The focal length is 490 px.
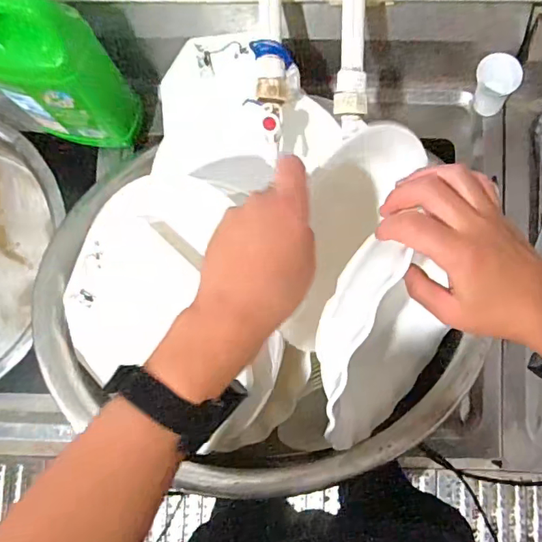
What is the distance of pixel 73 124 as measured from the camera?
743mm

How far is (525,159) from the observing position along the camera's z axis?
72.3cm

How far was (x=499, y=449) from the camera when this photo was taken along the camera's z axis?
2.078 ft

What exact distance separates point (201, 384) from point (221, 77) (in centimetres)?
54.7

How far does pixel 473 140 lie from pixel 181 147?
436 mm

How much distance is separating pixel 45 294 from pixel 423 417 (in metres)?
0.488

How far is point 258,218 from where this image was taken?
1.189ft

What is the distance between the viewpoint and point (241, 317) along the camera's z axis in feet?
1.095

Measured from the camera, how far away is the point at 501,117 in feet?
2.428

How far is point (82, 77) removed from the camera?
0.679 metres

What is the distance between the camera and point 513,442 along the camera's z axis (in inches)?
25.01

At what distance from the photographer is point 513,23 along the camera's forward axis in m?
0.648

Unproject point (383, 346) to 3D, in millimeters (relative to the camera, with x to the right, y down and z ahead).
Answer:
(130, 88, 544)

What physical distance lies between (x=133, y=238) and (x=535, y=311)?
1.432ft

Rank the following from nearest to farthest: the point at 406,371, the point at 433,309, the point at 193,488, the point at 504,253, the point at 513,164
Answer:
1. the point at 504,253
2. the point at 433,309
3. the point at 193,488
4. the point at 406,371
5. the point at 513,164

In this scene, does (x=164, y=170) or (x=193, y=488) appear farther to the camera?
(x=164, y=170)

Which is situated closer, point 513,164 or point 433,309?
point 433,309

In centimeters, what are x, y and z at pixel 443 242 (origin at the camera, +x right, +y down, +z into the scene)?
(12.6, -2.0, 34.6)

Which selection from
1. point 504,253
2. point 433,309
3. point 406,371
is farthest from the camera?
point 406,371

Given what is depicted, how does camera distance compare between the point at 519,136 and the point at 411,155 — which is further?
the point at 519,136

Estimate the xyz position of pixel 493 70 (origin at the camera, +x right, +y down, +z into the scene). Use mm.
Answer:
(317, -279, 695)

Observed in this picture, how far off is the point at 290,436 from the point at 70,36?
53.0 centimetres

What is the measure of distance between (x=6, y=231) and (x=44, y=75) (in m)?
0.327
